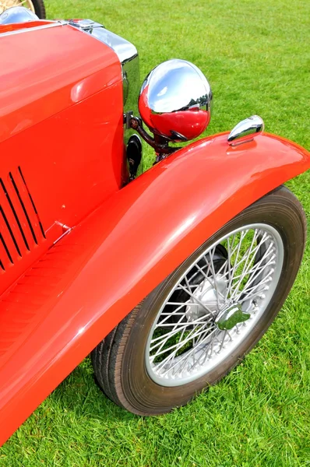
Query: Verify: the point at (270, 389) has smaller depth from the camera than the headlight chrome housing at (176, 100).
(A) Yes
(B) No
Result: B
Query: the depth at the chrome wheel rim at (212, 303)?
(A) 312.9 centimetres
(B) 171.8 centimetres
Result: B
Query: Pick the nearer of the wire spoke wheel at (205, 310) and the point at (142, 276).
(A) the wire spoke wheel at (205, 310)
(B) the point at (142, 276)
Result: B
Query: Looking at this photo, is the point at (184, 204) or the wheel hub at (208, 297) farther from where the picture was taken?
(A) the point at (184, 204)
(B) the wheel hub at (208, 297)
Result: B
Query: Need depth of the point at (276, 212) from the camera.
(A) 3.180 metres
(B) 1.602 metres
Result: B
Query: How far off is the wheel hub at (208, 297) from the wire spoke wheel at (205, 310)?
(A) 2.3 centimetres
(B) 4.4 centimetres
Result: B
